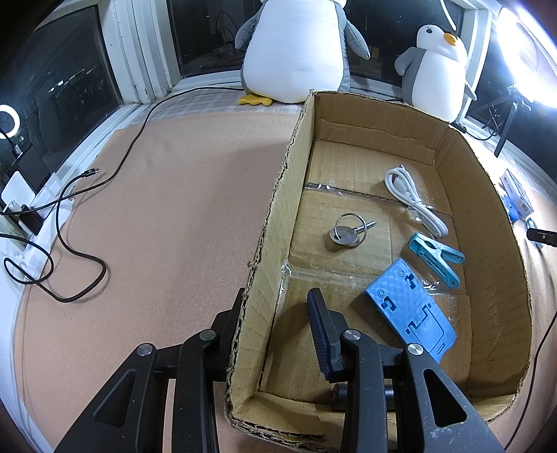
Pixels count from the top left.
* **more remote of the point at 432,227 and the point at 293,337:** point at 432,227
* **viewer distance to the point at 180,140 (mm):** 245
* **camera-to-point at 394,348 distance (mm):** 71
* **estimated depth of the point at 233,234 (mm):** 164
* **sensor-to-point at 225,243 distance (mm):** 160
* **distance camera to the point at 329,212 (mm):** 169
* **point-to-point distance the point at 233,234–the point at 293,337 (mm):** 89
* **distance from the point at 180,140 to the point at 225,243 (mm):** 184
